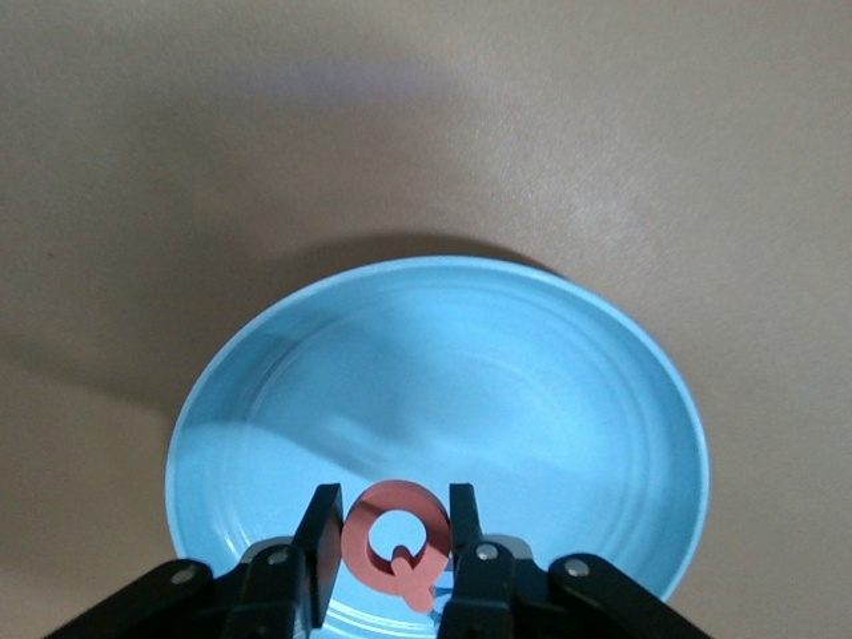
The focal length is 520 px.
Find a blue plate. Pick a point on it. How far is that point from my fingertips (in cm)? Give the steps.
Where the fingertips would meet: at (395, 509), depth ≈ 16.4 cm
Blue plate: at (430, 372), depth ≈ 19.1 cm
Forward = object depth − fingertip depth = 19.1 − 16.4 = 2.7 cm
Right of the fingertips ≈ 1.1 cm
Down from the fingertips ≈ -4.1 cm
Total distance = √(forward² + right² + down²) = √(2.7² + 1.1² + (-4.1)²) = 5.0 cm
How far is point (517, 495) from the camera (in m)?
0.210
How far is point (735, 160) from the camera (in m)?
0.175
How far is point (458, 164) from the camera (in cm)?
17.3
